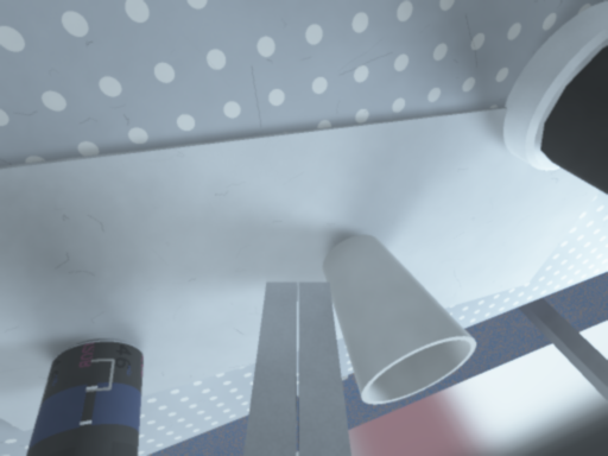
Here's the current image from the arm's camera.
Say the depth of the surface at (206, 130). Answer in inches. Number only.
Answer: 5.6
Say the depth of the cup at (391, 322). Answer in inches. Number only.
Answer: 6.4
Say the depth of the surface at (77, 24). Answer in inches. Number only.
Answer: 4.2
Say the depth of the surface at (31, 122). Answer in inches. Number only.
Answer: 4.8
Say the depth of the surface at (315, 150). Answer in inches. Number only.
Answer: 6.5
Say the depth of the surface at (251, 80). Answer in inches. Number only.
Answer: 5.3
